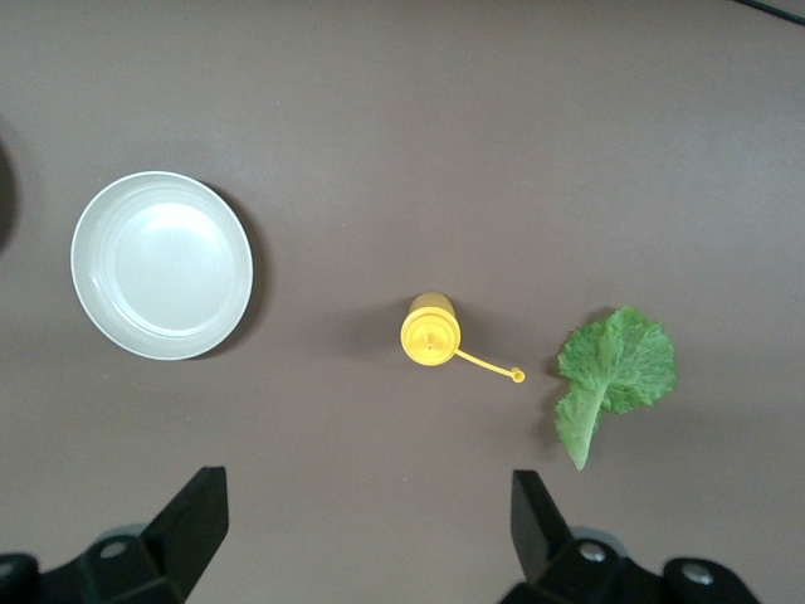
**Question:** Alignment check: must the yellow squeeze bottle move left or right in the picture to be in line with the fixed gripper?
(A) left
(B) right
**Answer:** A

**Question:** Moving the green lettuce leaf toward the yellow squeeze bottle: is that a move to the left or to the right in this view?
(A) right
(B) left
**Answer:** B

**Question:** Which vertical direction in the frame moves the gripper toward the yellow squeeze bottle?
(A) up
(B) down
**Answer:** A

